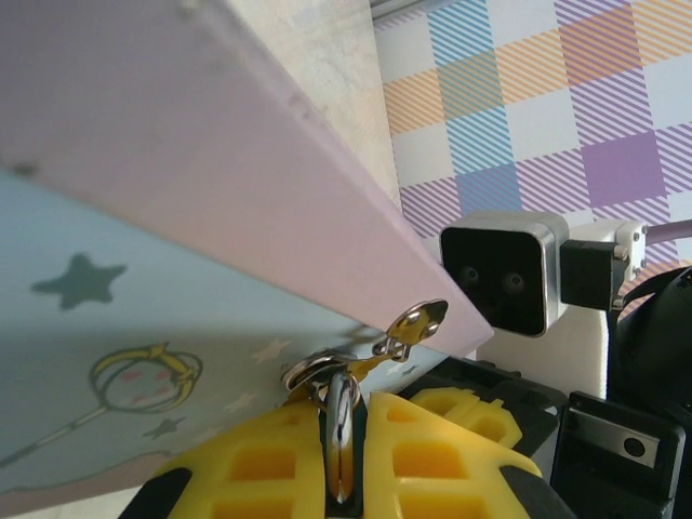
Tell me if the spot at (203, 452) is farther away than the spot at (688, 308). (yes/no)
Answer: no
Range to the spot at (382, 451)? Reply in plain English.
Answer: 0.068 metres or so.
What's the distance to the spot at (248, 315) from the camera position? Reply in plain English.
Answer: I'd say 0.065 metres.
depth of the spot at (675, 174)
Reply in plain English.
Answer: Roughly 0.549 metres.
